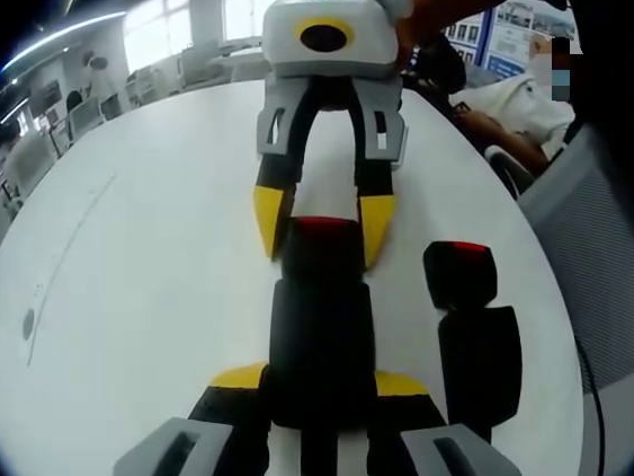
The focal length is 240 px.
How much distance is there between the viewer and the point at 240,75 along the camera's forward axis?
5.999ft

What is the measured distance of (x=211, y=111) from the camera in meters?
0.39

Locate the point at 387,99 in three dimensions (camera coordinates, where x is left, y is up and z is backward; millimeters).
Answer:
(-47, 93, -135)

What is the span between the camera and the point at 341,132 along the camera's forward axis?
12.10 inches

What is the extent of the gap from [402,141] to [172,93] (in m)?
4.34

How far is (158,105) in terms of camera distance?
507mm

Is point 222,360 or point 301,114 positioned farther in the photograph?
point 301,114

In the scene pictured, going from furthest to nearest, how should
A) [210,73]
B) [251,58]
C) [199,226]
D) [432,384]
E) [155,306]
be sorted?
[210,73], [251,58], [199,226], [155,306], [432,384]

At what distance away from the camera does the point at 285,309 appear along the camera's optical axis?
0.369ft

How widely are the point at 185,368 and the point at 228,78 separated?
10.893 feet

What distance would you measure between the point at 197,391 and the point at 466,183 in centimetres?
33.2

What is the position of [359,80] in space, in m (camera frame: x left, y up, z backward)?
(-0.029, 0.107, -0.135)

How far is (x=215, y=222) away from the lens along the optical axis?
0.19 metres

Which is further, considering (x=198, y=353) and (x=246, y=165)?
(x=246, y=165)

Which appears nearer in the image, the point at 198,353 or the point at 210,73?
the point at 198,353

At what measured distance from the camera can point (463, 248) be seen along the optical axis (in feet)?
0.46

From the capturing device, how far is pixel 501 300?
0.15 m

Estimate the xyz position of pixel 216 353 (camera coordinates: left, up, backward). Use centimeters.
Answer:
(6.0, -6.7, -12.0)

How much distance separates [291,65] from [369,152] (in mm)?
79

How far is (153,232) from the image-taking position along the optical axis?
0.18 m

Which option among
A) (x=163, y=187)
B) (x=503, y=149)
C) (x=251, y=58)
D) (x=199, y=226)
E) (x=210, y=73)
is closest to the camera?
(x=199, y=226)

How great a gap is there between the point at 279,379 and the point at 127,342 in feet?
0.39
